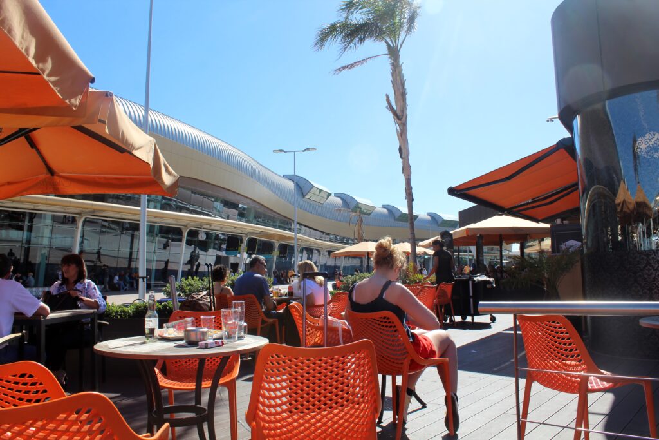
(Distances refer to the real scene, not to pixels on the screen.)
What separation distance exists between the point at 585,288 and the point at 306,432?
5985 millimetres

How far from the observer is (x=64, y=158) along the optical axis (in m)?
4.95

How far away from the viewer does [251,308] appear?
6281mm

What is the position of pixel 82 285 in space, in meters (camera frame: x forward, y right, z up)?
(5.32, -2.80, -0.73)

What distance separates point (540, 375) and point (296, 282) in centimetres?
541

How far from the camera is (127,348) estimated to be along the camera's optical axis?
2791 millimetres

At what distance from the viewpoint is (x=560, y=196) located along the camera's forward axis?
11727 millimetres

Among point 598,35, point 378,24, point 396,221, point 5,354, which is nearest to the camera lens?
point 5,354

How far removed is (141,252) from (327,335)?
1115cm

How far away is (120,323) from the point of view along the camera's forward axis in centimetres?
626

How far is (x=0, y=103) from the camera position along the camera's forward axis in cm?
271

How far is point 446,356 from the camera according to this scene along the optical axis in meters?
3.75

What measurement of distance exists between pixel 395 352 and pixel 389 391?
175 cm

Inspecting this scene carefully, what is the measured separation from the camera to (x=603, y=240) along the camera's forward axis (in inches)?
236

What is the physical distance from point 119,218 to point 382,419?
24.1m

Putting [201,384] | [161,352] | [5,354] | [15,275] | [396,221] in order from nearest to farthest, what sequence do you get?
[161,352] < [201,384] < [5,354] < [15,275] < [396,221]

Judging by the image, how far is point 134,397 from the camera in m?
4.70

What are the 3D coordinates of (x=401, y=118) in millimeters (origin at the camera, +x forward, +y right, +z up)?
(15055, 2293, 3249)

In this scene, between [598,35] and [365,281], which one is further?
[598,35]

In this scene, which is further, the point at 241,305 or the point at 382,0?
the point at 382,0

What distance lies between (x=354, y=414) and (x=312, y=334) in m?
2.09

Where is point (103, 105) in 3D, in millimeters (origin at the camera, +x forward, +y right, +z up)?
(3410, -1633, 829)

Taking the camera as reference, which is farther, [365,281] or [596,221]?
[596,221]
